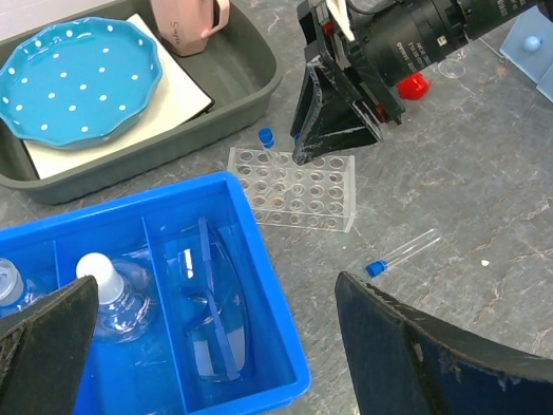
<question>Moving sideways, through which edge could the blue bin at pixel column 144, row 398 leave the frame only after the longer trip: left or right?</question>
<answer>right</answer>
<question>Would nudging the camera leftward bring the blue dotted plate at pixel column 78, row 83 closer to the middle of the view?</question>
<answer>yes</answer>
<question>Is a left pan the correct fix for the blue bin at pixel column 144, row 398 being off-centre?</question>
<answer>yes</answer>
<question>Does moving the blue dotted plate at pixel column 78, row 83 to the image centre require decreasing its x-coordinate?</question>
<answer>no</answer>
